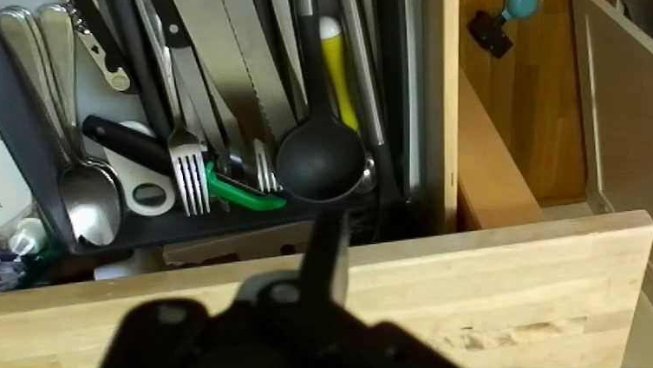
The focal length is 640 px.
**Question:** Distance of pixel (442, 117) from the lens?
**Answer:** 52.4 centimeters

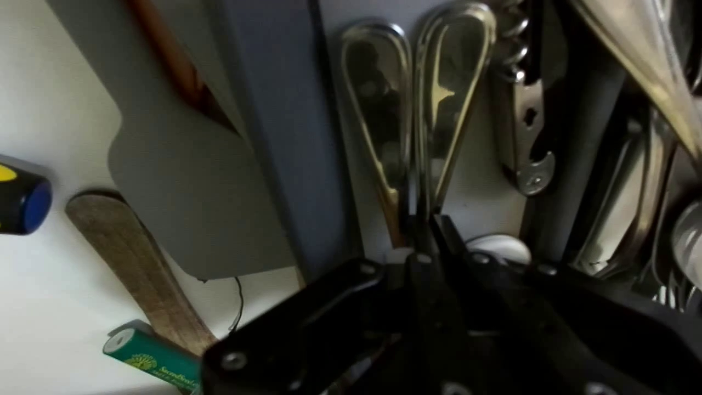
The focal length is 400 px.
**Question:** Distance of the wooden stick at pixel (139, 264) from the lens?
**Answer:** 19.6 centimeters

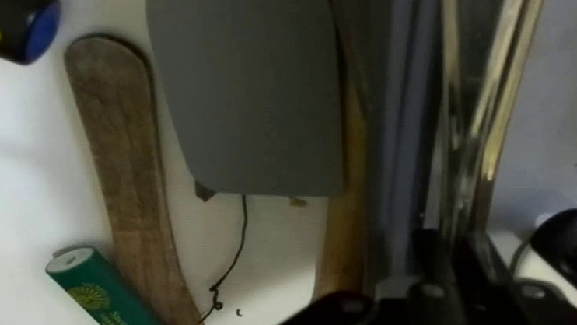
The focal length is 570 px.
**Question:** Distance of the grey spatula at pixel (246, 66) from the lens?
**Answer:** 17.6 centimeters

